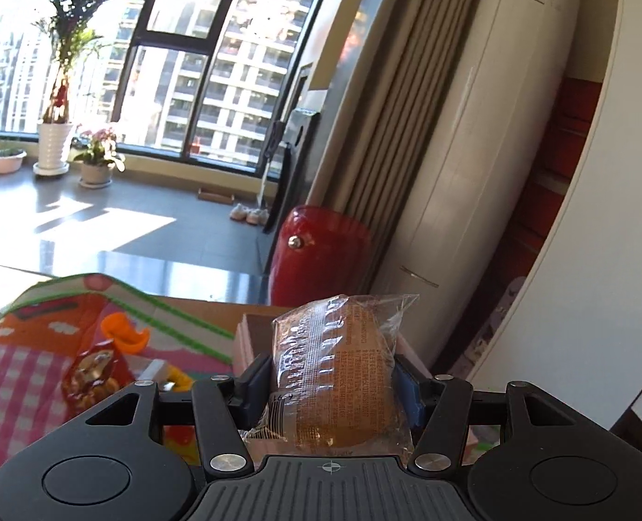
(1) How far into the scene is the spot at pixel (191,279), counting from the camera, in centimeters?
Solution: It's 153.1cm away.
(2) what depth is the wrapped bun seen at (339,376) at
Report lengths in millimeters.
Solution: 114mm or so.
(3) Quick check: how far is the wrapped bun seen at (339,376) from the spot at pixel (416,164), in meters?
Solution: Approximately 1.139m.
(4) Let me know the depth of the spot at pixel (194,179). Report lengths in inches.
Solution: Looks like 105.0in.
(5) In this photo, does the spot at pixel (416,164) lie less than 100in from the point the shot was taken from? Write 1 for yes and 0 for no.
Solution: 1
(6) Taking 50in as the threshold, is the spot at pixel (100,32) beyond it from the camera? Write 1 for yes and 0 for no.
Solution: 1
